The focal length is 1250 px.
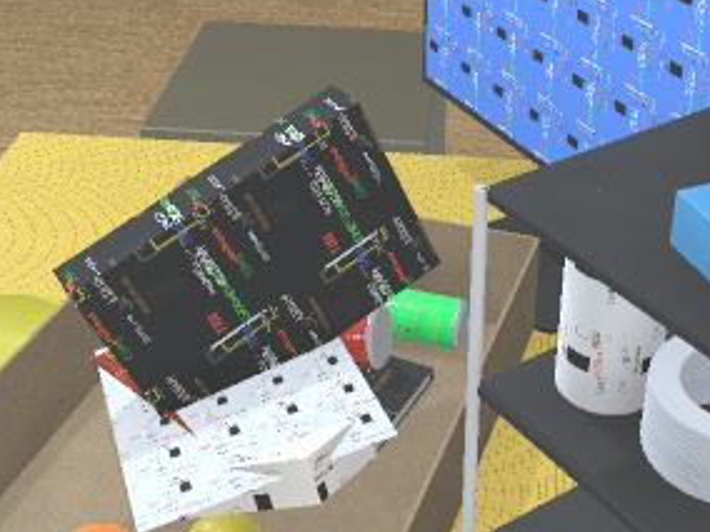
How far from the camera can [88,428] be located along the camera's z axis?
4.013ft

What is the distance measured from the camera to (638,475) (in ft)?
2.38

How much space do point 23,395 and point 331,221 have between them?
0.33 metres

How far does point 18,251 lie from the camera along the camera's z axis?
4.892 feet

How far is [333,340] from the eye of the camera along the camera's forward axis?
1.13 m

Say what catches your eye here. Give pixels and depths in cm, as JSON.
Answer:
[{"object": "box", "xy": [253, 258], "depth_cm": 105.9}, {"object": "monitor", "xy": [578, 1], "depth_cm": 123.2}]

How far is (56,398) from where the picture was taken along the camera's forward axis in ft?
3.96

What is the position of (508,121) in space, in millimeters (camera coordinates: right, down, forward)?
(176, -166, 1415)

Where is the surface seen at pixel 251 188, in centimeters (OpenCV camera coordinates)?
(-8.5, -6.4, 103.3)

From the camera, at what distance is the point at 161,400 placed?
1.07 metres

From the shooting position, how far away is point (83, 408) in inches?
49.13

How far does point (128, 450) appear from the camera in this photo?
3.443ft
